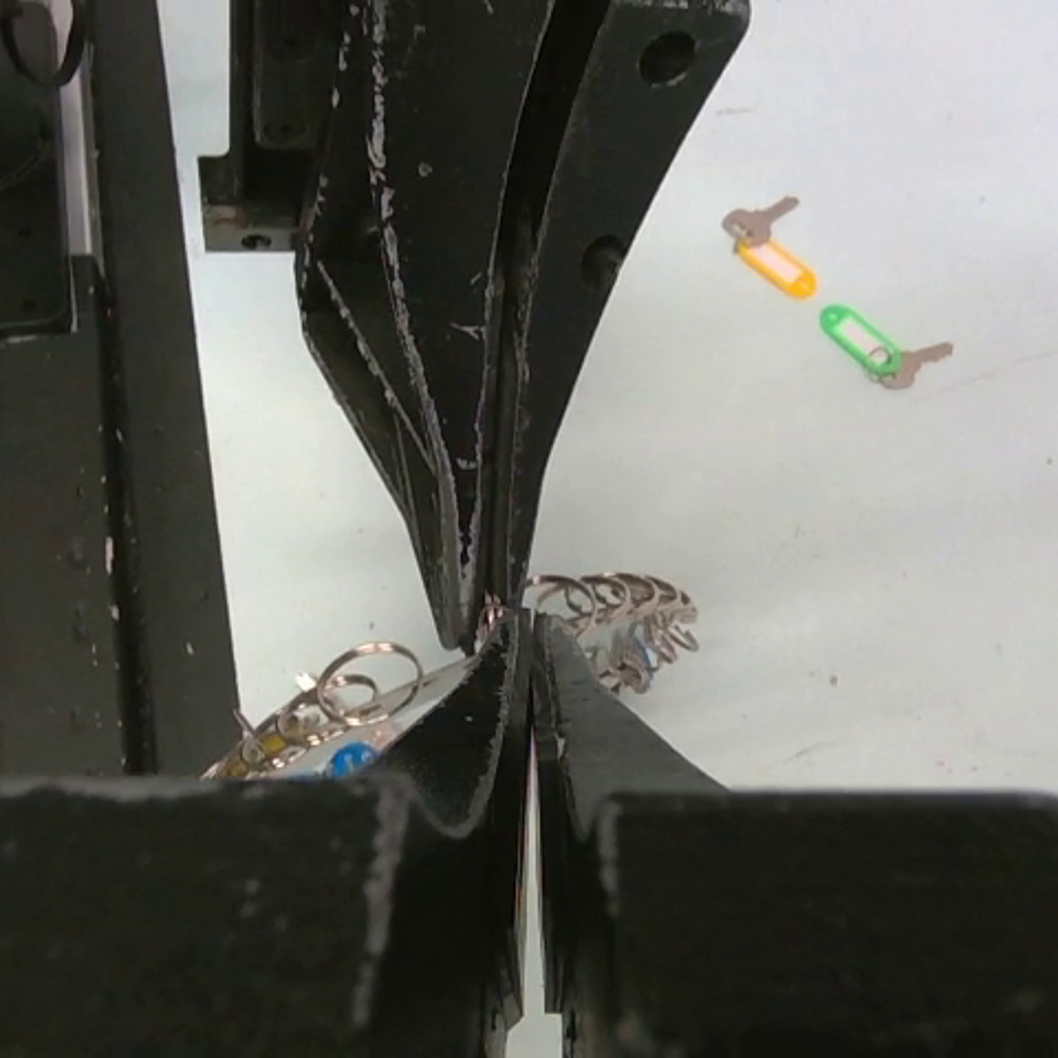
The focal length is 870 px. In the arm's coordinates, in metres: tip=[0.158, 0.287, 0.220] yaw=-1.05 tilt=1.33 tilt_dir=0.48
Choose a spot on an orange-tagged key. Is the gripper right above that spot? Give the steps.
Orange-tagged key: at (772, 258)
Where the gripper would land: (449, 802)
Error right in the image ~ 0.161 m
Error up in the image ~ 0.286 m
Image right, in the arm's axes = (cos(yaw), sin(yaw)) = (cos(-1.05), sin(-1.05)) = (0.498, -0.867)
Image up, in the arm's axes = (-sin(yaw), cos(yaw)) = (0.867, 0.498)
Move = error right * image right + error up * image up = 0.161 * (0.498, -0.867) + 0.286 * (0.867, 0.498) = (0.328, 0.003) m
New position = tip + move = (0.158, 0.287) + (0.328, 0.003) = (0.486, 0.290) m
Distance to move = sqrt(0.328**2 + 0.003**2) = 0.328 m
Lined up (within 0.02 m)? 0.328 >= 0.02, so no
